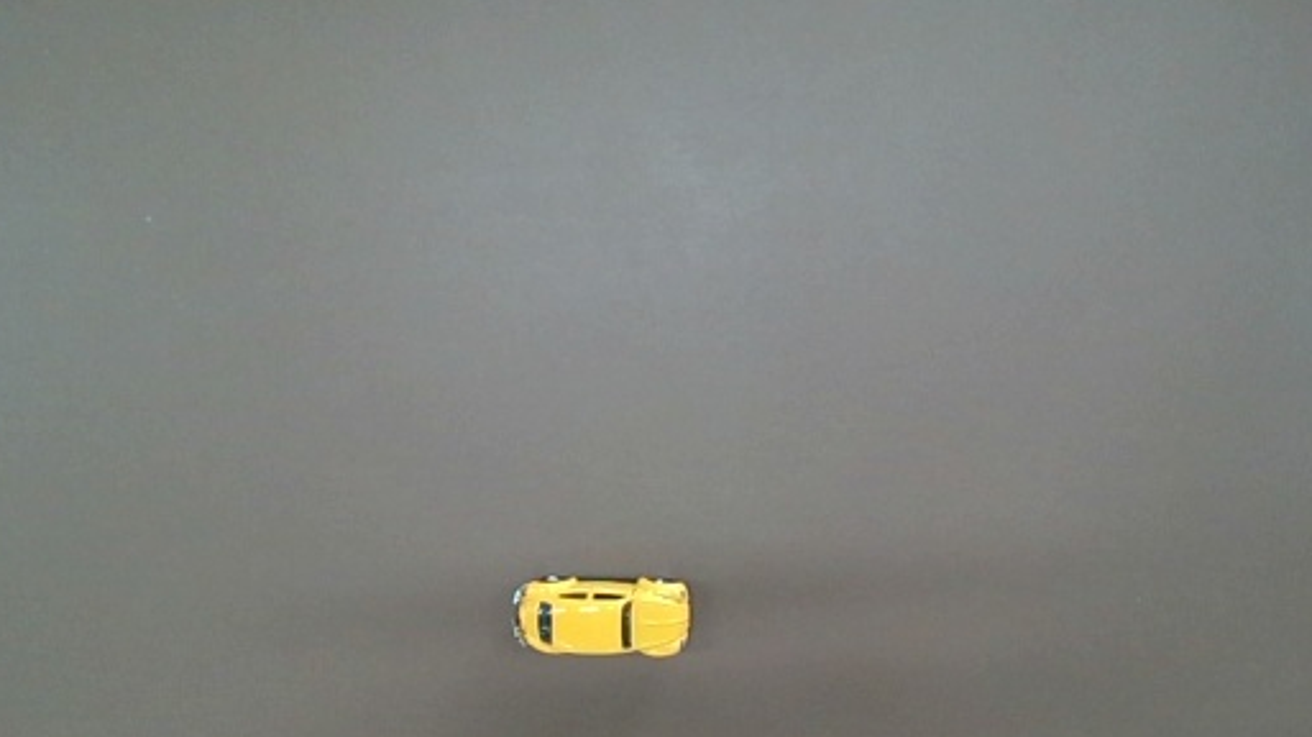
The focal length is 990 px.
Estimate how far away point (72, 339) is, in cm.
61.7
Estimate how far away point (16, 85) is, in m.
0.597
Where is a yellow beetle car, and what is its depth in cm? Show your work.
Location: (592, 615)
Endpoints: (515, 616), (689, 616)
Size in pixels = 689 - 515 = 174 px
Actual size ≈ 10.7 cm
Depth = focal length × actual size / size in pixels = 990 × 10.7 / 174 = 60.9 cm
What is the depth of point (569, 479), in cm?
62.4
